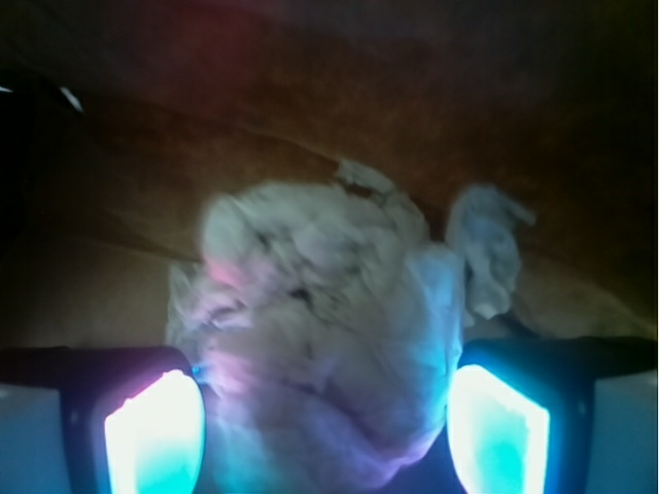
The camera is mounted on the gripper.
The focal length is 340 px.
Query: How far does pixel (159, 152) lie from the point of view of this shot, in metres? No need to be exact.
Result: Somewhere near 0.07m.
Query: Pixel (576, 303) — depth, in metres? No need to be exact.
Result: The depth is 0.07m.
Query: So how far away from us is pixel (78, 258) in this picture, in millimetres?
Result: Roughly 70mm.
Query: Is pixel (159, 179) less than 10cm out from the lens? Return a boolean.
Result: true
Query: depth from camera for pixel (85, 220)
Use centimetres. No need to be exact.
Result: 7cm, roughly.
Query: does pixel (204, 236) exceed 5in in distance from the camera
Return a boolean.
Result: false
